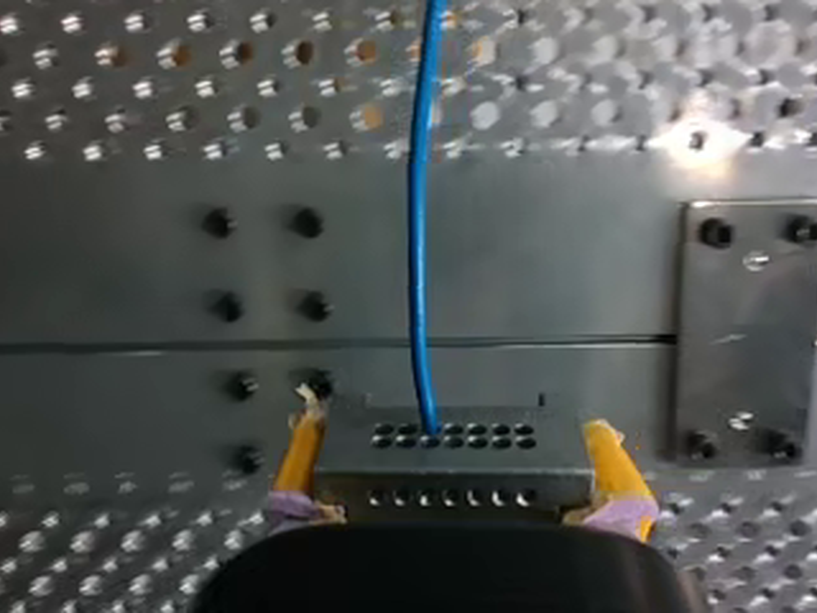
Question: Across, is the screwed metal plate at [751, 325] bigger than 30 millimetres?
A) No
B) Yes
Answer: B

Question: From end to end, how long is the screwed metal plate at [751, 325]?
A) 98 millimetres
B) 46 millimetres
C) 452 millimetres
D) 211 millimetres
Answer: A

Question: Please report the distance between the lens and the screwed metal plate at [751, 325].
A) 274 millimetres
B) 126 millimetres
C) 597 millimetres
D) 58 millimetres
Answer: A

